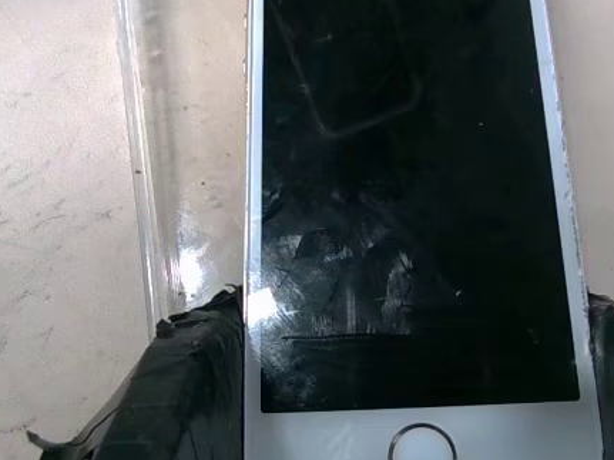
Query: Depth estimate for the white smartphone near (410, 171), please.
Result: Around 3.8 in
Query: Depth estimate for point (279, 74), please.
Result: Around 4.2 in
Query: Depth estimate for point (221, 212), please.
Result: Around 4.4 in
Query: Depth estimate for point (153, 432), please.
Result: Around 2.5 in
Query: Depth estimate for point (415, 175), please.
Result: Around 3.8 in
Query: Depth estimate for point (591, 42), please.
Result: Around 4.6 in
